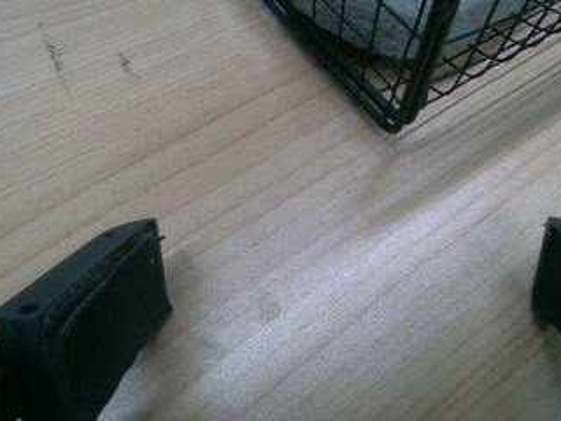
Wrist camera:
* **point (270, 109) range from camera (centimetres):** 12.7
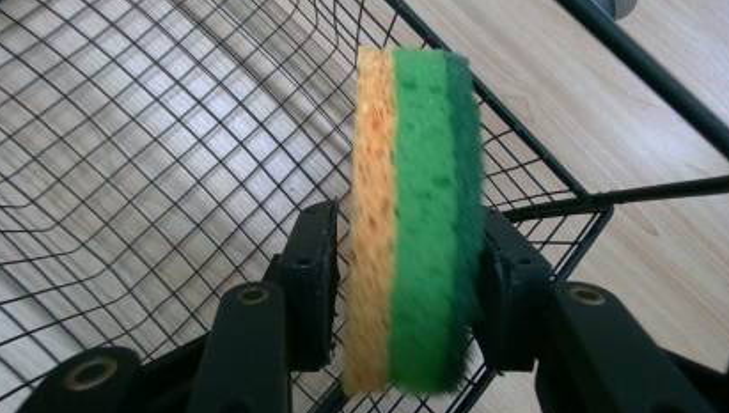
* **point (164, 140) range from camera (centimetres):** 16.9
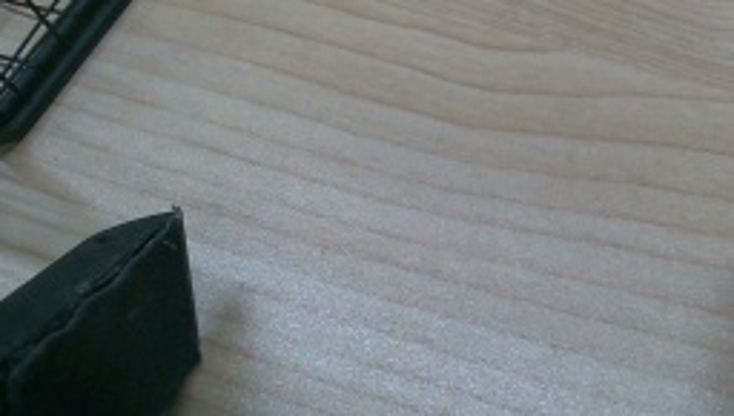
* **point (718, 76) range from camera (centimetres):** 11.2
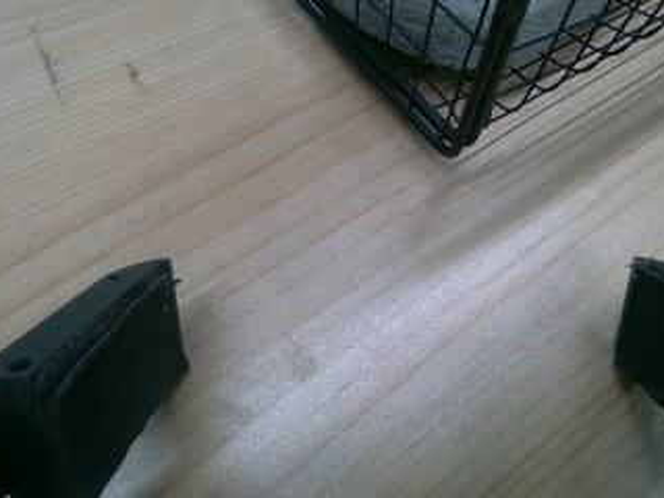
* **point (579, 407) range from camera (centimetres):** 9.2
